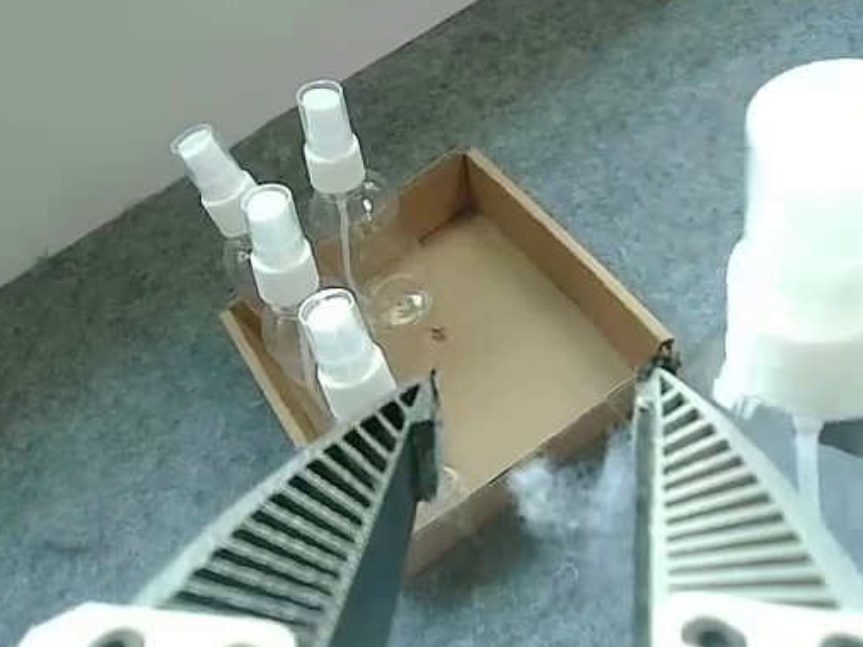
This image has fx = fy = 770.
Operator: the cap near (333,154), width
Measure in cm. Leave out the unit.
Robot: 1.9
Operator: Not the pixel distance, the real one: how far is the cap near (333,154) from the cardboard box near (534,338) in cm? Leave out the unit.
Robot: 12.4
